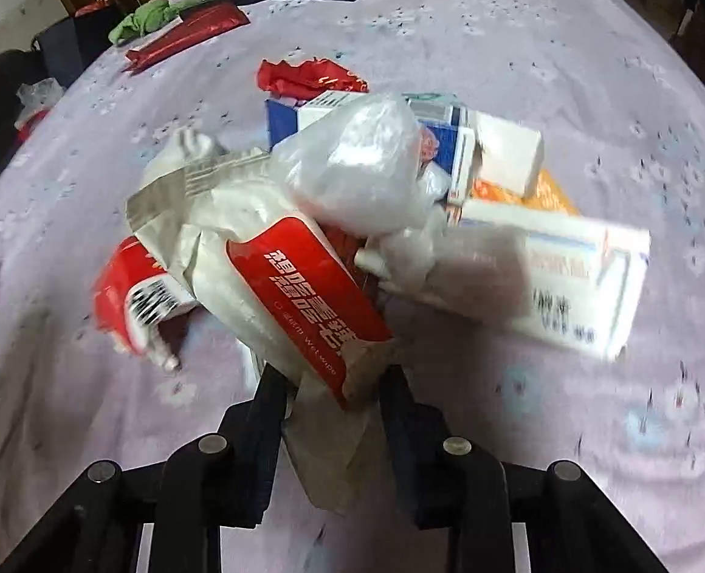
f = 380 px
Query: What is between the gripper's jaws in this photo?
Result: The gripper's jaws are around a crumpled white packet with a red printed panel.
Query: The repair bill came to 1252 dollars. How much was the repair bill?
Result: The repair bill was 1252 dollars.
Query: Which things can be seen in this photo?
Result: There is a black gripper, a white and red packet, white and blue boxes, crumpled clear plastic, red wrappers, something orange, a green item and a floral cloth.
Query: Compare the depth of pixel (518, 482) and the white-and-red wet wipe pack @ (295, 277); which is closer to the camera?
Result: Pixel (518, 482) sits closer.
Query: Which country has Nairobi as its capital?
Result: Kenya
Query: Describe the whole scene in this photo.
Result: A black two-jawed gripper reaches over a pale purple floral cloth toward a crumpled white and red packet. Behind and beside the packet is a pile of small boxes, clear plastic and red wrappers. More items, including something green and a flat red packet, lie near the top left.
